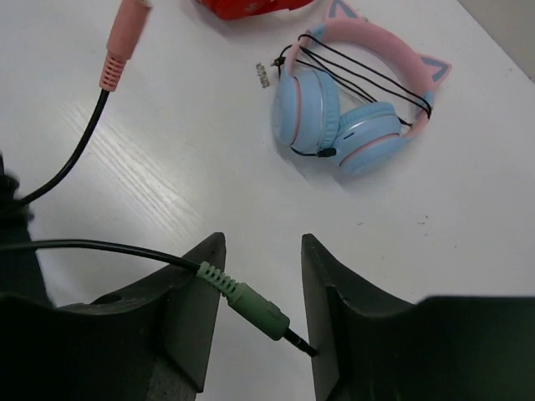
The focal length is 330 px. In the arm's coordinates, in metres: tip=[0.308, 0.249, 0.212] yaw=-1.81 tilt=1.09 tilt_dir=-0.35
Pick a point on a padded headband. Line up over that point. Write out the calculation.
Padded headband: pixel (424, 73)
Spot straight below the gripper: (230, 254)
Gap right in the picture ≈ 0.218 m
Gap up in the picture ≈ 0.215 m
Picture right, in the arm's axes = (cos(yaw), sin(yaw)) = (cos(-1.81), sin(-1.81)) = (-0.237, -0.972)
Picture up, in the arm's axes = (-sin(yaw), cos(yaw)) = (0.972, -0.237)
Move = gap right × picture right + gap up × picture up = 0.218 × (-0.237, -0.972) + 0.215 × (0.972, -0.237) = (0.157, -0.263) m
New position = tip + move = (0.308, 0.249) + (0.157, -0.263) = (0.465, -0.014) m
Length of the move = √(0.157² + (-0.263)²) = 0.306 m
Lined up already (within 0.02 m)? 0.306 ≥ 0.02, so no
